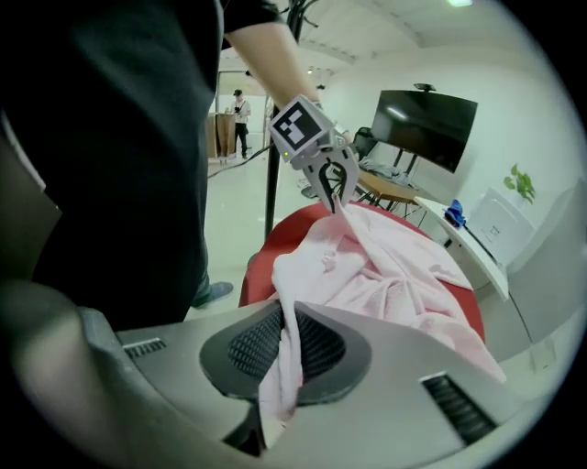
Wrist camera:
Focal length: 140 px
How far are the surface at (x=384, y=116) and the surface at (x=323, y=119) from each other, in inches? 75.8 in.
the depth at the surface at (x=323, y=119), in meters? 0.148 m.
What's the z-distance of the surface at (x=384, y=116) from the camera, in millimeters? 1167 mm.
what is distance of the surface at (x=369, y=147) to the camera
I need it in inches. 72.1 in.
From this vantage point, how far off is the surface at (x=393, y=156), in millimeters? 1570 mm.
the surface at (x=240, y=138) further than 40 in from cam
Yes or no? Yes.
